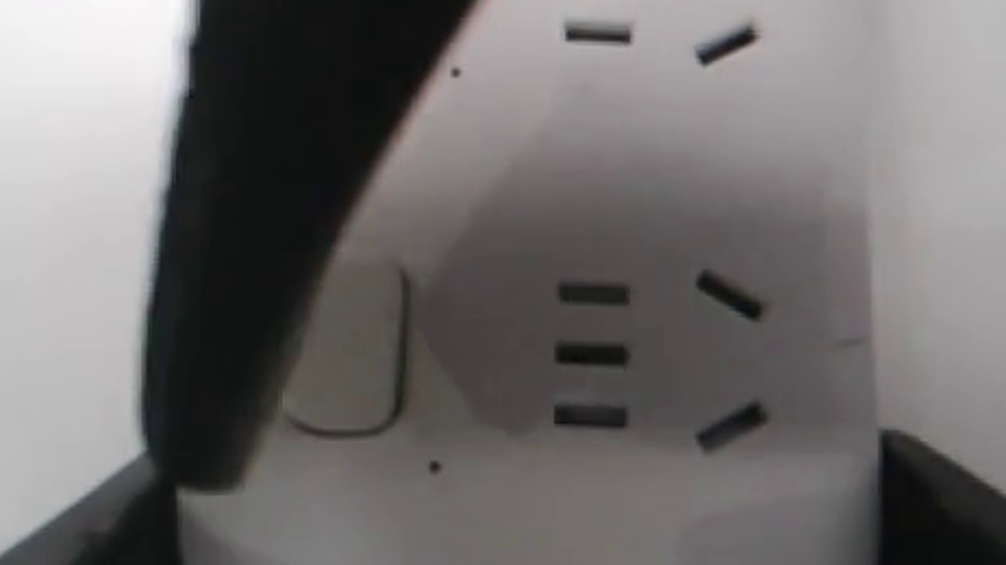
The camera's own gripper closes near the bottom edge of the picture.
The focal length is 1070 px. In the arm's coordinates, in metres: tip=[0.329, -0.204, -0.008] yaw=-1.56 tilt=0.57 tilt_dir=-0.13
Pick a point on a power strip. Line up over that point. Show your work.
Power strip: at (694, 235)
Spot straight below the gripper: (529, 558)
Gap right in the picture ≈ 0.014 m
Gap up in the picture ≈ 0.033 m
Picture right, in the arm's axes = (cos(yaw), sin(yaw)) = (cos(-1.56), sin(-1.56)) = (0.011, -1.000)
Picture up, in the arm's axes = (-sin(yaw), cos(yaw)) = (1.000, 0.011)
Move = gap right × picture right + gap up × picture up = 0.014 × (0.011, -1.000) + 0.033 × (1.000, 0.011) = (0.033, -0.014) m
Goal = tip + move = (0.329, -0.204) + (0.033, -0.014) = (0.362, -0.218) m
Length of the move = √(0.033² + (-0.014)²) = 0.036 m
Lined up already (within 0.02 m)? 0.036 ≥ 0.02, so no
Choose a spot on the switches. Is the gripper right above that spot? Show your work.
Switches: at (348, 353)
Spot straight below the gripper: (529, 558)
Gap right in the picture ≈ -0.020 m
Gap up in the picture ≈ 0.020 m
Picture right, in the arm's axes = (cos(yaw), sin(yaw)) = (cos(-1.56), sin(-1.56)) = (0.011, -1.000)
Picture up, in the arm's axes = (-sin(yaw), cos(yaw)) = (1.000, 0.011)
Move = gap right × picture right + gap up × picture up = -0.020 × (0.011, -1.000) + 0.020 × (1.000, 0.011) = (0.020, 0.020) m
Goal = tip + move = (0.329, -0.204) + (0.020, 0.020) = (0.349, -0.184) m
Length of the move = √(0.020² + 0.020²) = 0.028 m
Lined up (within 0.02 m)? 0.028 ≥ 0.02, so no
